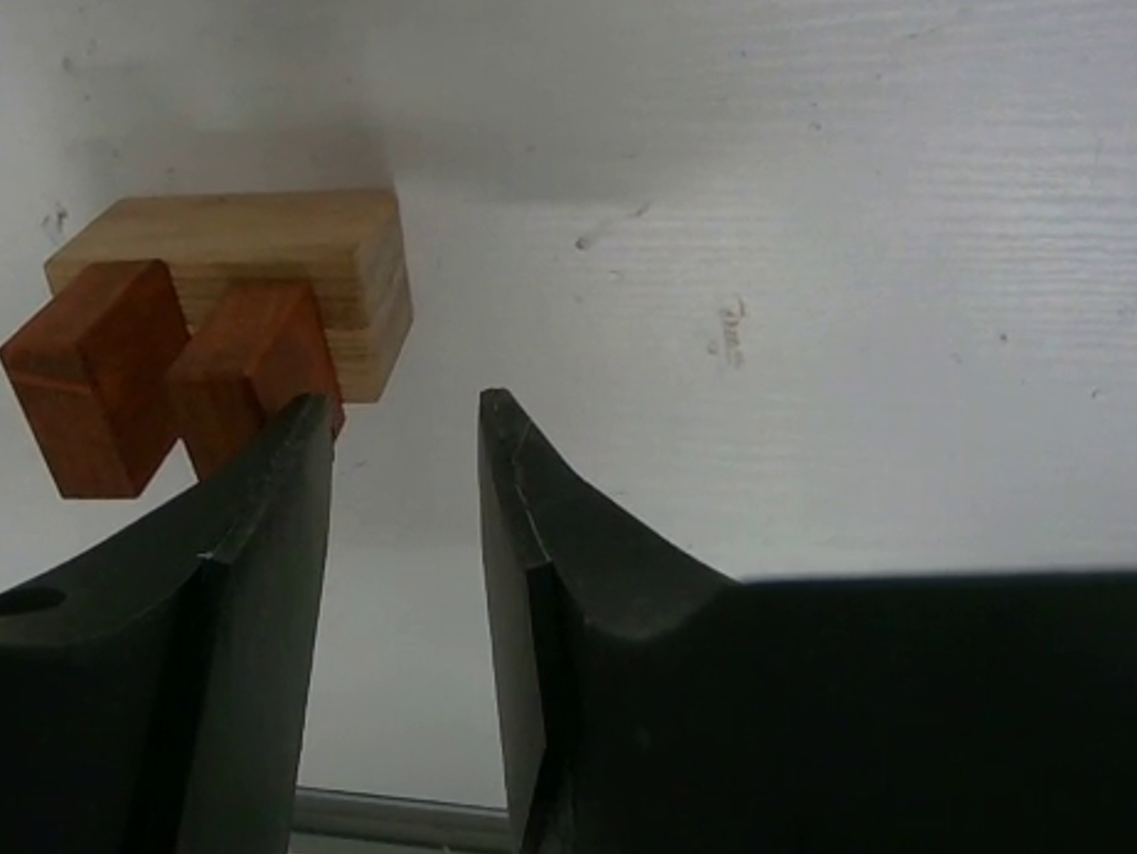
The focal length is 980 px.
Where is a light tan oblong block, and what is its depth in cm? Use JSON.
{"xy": [291, 262], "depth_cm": 16.4}
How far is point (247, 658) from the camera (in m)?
0.09
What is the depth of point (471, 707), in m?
0.26
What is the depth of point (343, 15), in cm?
17.2
